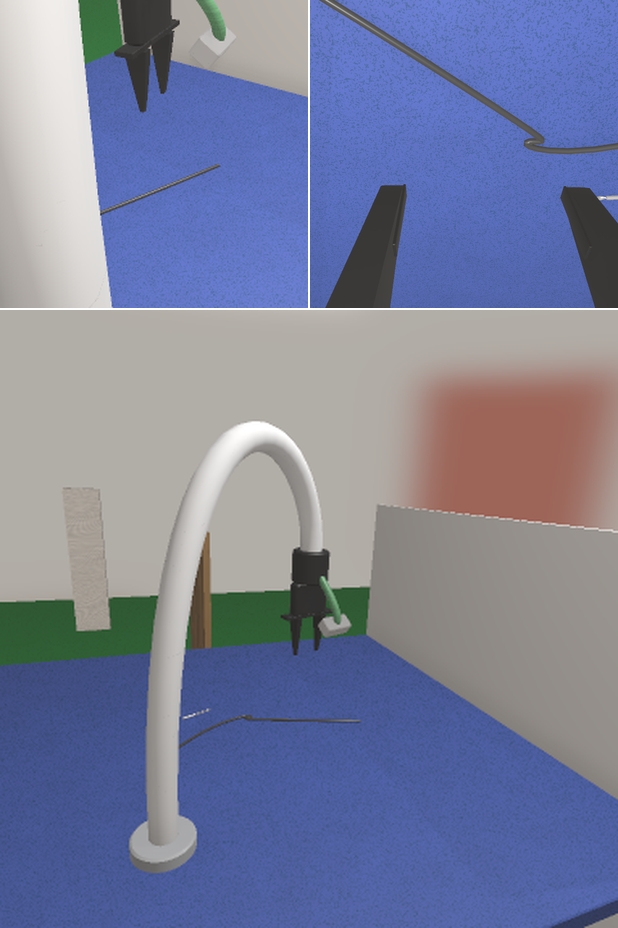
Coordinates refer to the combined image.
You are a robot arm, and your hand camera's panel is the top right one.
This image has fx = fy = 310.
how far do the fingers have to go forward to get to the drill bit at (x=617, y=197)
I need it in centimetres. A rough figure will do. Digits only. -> 18
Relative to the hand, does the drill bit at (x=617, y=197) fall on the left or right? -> right
